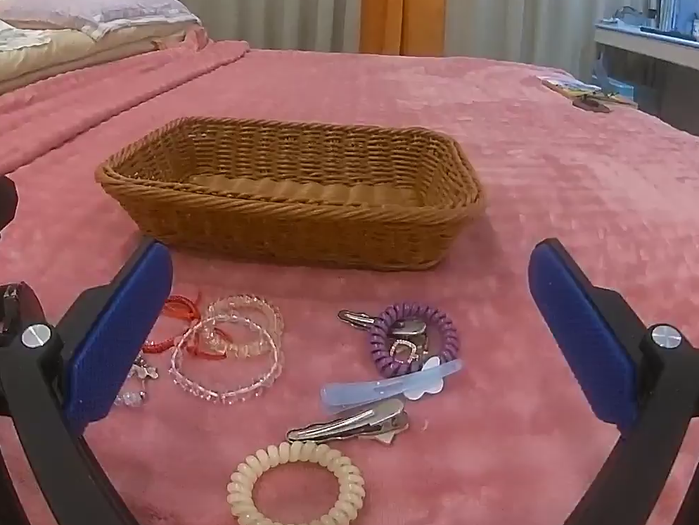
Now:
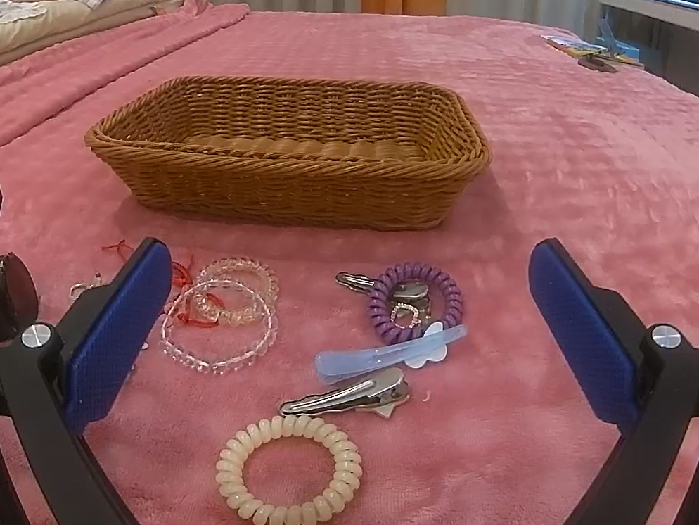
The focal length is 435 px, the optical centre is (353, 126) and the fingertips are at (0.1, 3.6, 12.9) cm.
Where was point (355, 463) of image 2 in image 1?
[358, 485]
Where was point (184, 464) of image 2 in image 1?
[197, 487]
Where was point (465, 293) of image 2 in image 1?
[461, 330]
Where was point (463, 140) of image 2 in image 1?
[459, 185]
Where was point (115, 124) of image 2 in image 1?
[124, 161]
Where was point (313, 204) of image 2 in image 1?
[316, 245]
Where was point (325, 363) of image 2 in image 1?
[329, 394]
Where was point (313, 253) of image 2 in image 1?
[317, 292]
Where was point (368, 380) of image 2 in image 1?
[370, 410]
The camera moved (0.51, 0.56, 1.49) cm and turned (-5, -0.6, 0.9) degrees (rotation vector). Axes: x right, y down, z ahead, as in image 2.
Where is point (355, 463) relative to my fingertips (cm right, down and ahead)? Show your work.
Match in image 1: (358, 485)
Lens distortion: too large to triangulate
Estimated depth ≈ 12.9 cm
Right of the camera ≈ 0.1 cm
Down from the camera ≈ 12.9 cm
Offset = (right, down, depth) − fingertips = (0.1, 12.9, 12.9) − (0.1, 3.6, 12.9) = (0.0, 9.3, 0.0) cm
If I closed now, would that point be between the fingertips? no
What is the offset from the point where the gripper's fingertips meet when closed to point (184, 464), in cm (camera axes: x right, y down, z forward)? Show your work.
Match in image 1: (197, 487)
Lens distortion: too large to triangulate
Estimated depth ≈ 12.3 cm
Right of the camera ≈ -6.7 cm
Down from the camera ≈ 13.4 cm
Offset = (right, down, depth) − fingertips = (-6.7, 13.4, 12.3) − (0.1, 3.6, 12.9) = (-6.8, 9.8, -0.6) cm
If I closed now, would that point be between the fingertips? no
